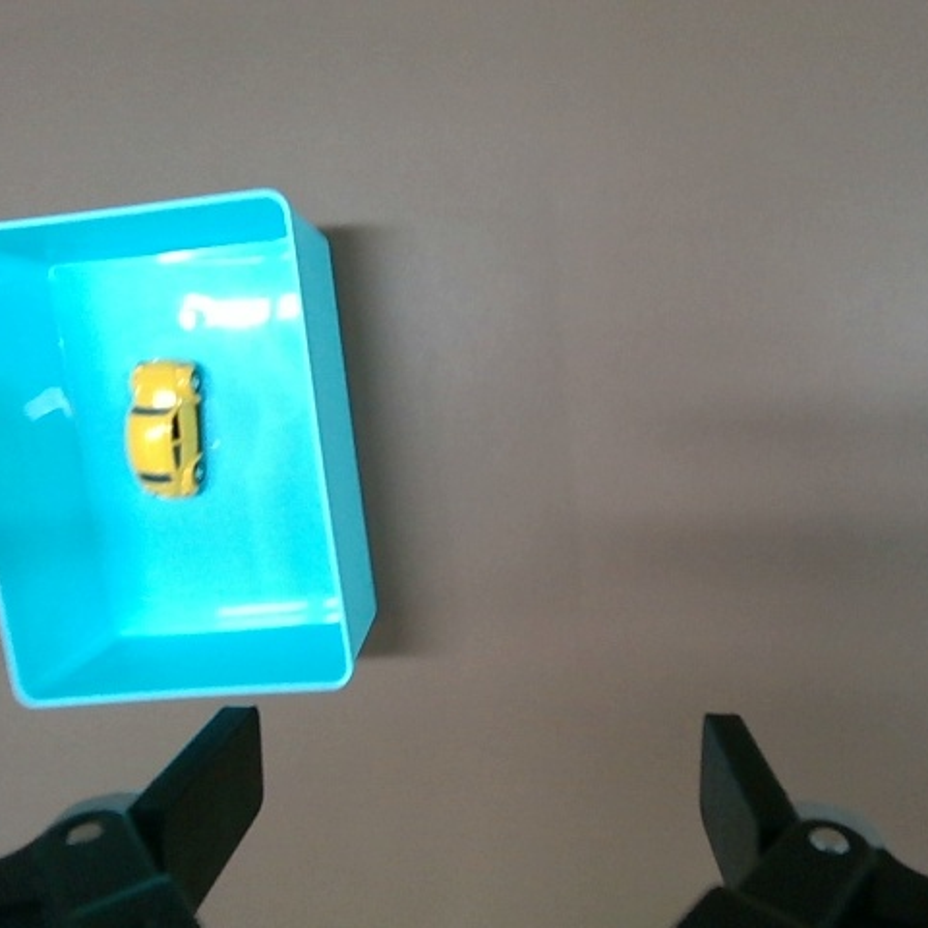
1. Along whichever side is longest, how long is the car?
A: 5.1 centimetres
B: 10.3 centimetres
B
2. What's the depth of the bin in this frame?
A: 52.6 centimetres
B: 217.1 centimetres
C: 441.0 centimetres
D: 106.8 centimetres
A
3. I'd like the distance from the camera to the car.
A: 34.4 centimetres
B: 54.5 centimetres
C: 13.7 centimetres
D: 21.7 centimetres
B
